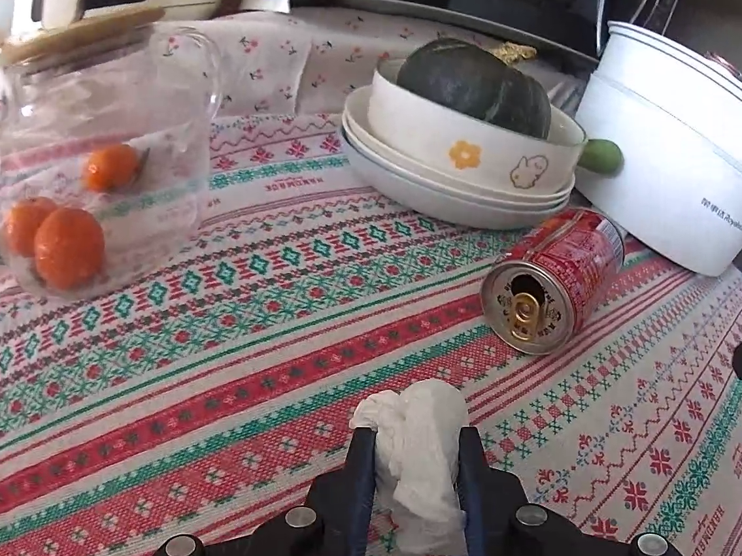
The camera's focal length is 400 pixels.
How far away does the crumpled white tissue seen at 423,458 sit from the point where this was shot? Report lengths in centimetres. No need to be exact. About 11 centimetres from the camera.
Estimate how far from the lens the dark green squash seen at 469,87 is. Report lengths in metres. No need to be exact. It's roughly 0.18 metres from the lens.
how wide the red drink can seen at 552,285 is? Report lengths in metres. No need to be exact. About 0.05 metres, judging by the image.
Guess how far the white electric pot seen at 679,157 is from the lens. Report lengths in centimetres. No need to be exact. The white electric pot seen at 679,157 sits about 24 centimetres away.
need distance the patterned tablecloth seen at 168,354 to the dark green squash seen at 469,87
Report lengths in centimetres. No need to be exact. The distance is about 19 centimetres.
